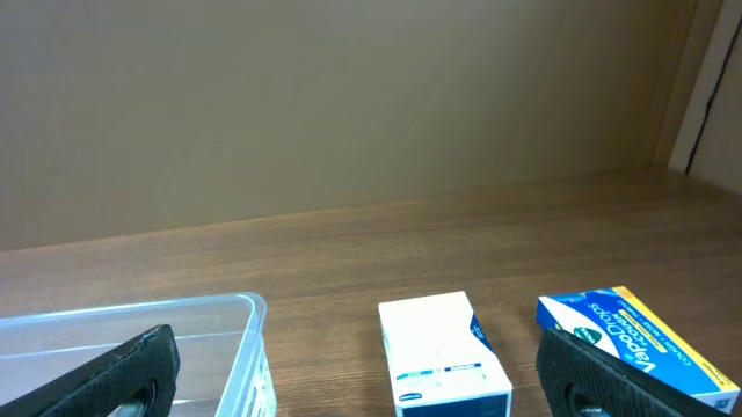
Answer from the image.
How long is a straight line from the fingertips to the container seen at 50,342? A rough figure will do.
~0.31 meters
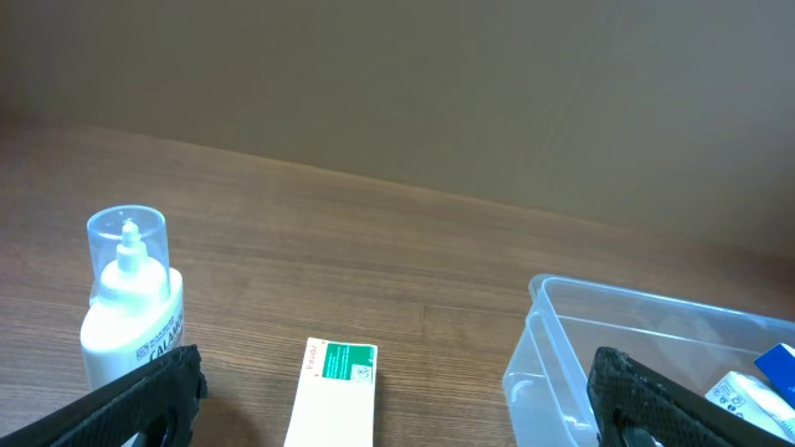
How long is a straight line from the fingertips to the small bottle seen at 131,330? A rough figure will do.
~0.15 meters
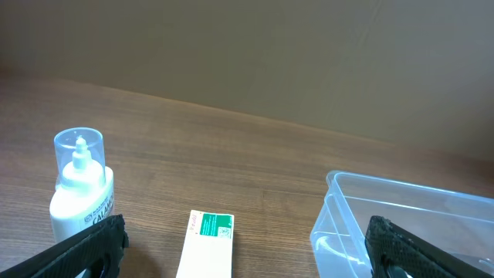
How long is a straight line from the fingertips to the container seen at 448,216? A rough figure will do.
~0.35 meters
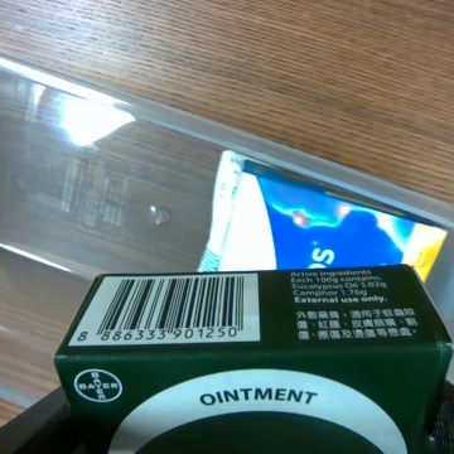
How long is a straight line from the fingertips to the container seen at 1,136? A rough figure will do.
~0.24 meters
